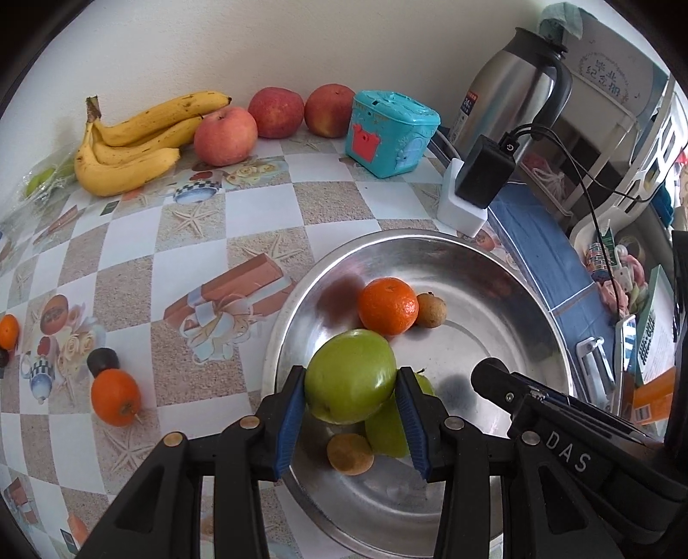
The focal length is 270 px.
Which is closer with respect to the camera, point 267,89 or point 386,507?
point 386,507

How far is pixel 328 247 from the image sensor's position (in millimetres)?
210

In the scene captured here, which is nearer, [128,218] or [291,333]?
[291,333]

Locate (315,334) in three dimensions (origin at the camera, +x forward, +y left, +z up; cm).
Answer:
(16.4, 2.1, -2.0)

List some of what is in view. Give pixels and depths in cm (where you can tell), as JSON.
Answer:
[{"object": "dark round fruit", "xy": [103, 360]}, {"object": "steel thermos", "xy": [508, 95]}, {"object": "turquoise toy box", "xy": [391, 133], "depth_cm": 22.0}, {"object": "small brown fruit", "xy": [351, 454], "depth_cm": 12.4}, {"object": "orange", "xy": [115, 398]}, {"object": "green apple", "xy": [351, 376], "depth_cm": 10.0}]

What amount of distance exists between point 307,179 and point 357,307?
0.498ft

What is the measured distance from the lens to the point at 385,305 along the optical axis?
162 millimetres

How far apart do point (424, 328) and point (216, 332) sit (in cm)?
15.0

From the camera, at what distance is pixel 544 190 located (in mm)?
395

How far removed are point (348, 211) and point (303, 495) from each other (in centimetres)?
22.3

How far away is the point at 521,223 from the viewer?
30.3 centimetres

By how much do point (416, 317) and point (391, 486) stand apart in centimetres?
11.2

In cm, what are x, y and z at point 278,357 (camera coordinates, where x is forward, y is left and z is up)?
(13.2, 3.6, -2.9)

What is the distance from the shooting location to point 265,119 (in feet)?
0.820

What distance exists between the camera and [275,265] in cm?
19.4

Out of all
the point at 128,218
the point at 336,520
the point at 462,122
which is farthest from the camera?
the point at 462,122

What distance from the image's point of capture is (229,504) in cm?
4.4

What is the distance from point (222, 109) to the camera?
0.205m
